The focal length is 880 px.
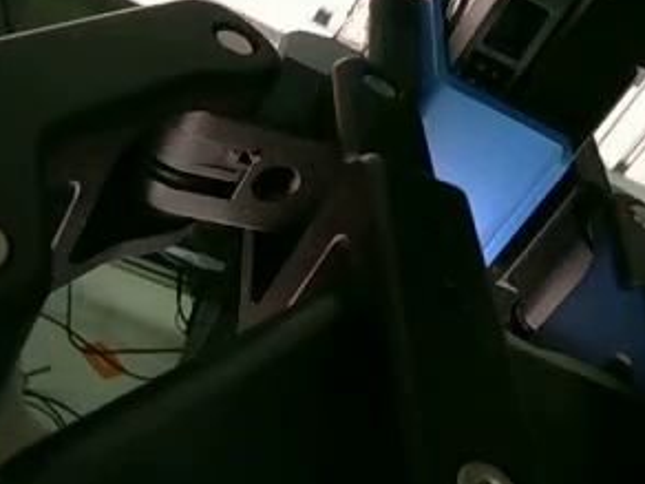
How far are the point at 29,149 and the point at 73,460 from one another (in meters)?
0.032

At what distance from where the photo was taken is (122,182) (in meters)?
0.107

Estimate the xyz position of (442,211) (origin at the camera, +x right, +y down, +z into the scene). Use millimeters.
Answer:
(13, -3, 94)

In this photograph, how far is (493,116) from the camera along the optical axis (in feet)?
0.423

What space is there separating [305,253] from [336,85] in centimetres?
2.4

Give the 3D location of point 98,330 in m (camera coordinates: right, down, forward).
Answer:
(-0.382, 0.148, 1.572)

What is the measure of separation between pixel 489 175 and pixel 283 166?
0.127 ft

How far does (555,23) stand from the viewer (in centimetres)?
12.3

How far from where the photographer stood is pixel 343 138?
0.106m

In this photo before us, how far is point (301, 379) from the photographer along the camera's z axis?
78mm

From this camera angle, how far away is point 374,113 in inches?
4.34

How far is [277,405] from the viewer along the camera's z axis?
7.5 cm

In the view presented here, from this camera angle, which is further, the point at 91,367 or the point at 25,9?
the point at 91,367

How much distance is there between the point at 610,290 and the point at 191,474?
0.225 ft

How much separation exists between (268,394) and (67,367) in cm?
163.3

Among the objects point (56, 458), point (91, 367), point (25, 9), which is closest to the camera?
point (56, 458)

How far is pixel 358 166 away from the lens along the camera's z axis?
0.097m

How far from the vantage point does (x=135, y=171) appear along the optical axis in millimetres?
107

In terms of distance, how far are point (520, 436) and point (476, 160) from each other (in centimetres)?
6.6

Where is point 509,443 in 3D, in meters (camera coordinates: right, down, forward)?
(0.016, 0.017, 0.074)

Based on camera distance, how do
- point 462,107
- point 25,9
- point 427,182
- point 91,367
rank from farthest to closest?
1. point 91,367
2. point 25,9
3. point 462,107
4. point 427,182

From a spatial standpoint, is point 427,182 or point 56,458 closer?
point 56,458

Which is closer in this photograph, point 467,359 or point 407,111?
point 467,359
